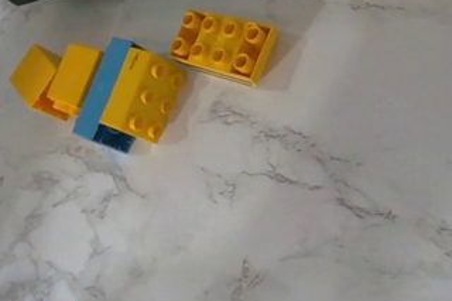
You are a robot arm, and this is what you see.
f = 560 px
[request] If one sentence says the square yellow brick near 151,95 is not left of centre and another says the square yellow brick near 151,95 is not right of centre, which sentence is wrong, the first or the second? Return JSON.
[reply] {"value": "the first"}
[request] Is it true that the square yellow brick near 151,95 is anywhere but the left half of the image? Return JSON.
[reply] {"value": "no"}
